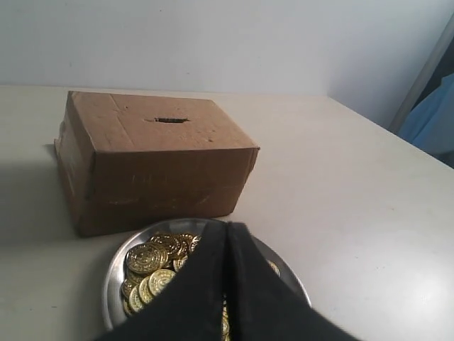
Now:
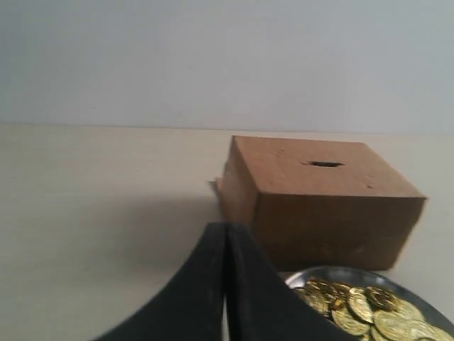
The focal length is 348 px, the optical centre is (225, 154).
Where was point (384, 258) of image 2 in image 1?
[225, 206]
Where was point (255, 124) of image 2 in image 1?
[107, 81]
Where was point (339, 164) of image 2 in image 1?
[185, 120]
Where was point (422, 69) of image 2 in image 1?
[267, 32]
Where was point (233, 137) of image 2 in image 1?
[70, 93]
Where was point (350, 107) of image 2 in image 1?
[204, 66]
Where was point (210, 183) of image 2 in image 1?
[47, 147]
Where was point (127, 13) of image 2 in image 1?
out of view
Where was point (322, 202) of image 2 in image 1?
[164, 158]
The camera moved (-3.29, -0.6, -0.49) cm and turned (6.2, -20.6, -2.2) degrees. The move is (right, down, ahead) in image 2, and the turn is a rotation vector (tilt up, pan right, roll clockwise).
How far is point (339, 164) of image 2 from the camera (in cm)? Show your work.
In image 1: (185, 120)
Lens distortion: small
With the camera's turn undone = (185, 120) rotated by (-6.2, 20.6, 2.2) degrees = (313, 159)
Shift in x = 313 - 339 = -26 px
Pixels from centre = 313 - 225 = 88 px
Depth = (focal length * move right - pixels from centre * move ahead) / shift = (348 * (-3.29) - 88 * (-0.49)) / (-26) = (-1144.92 - (-43.12)) / (-26) = -1101.8 / (-26) = 42.4 cm
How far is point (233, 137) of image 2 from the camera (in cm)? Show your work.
In image 1: (70, 93)
Lens distortion: small
With the camera's turn undone = (70, 93) rotated by (-6.2, 20.6, 2.2) degrees = (207, 132)
Shift in x = 207 - 233 = -26 px
Pixels from centre = 207 - 225 = -18 px
Depth = (focal length * move right - pixels from centre * move ahead) / shift = (348 * (-3.29) - (-18) * (-0.49)) / (-26) = (-1144.92 - 8.82) / (-26) = -1153.74 / (-26) = 44.4 cm
